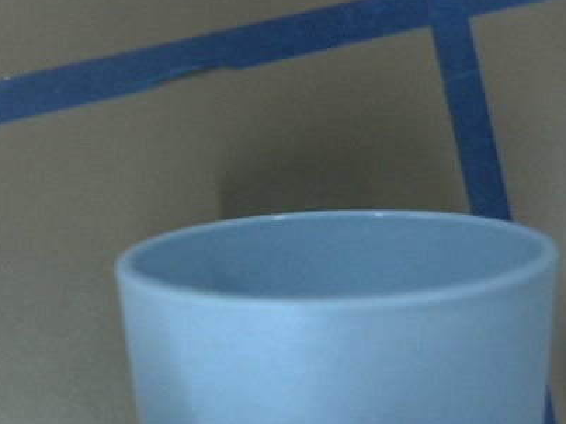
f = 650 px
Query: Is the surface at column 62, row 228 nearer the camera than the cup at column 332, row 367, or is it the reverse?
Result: the cup at column 332, row 367
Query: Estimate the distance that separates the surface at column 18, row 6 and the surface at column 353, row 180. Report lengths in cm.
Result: 8.8 cm
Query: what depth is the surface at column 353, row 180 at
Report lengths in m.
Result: 0.160 m
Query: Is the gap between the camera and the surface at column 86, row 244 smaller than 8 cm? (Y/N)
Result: N
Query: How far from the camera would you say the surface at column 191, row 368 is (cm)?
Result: 11.0 cm
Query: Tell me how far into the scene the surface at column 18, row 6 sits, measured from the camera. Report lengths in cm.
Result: 15.4 cm
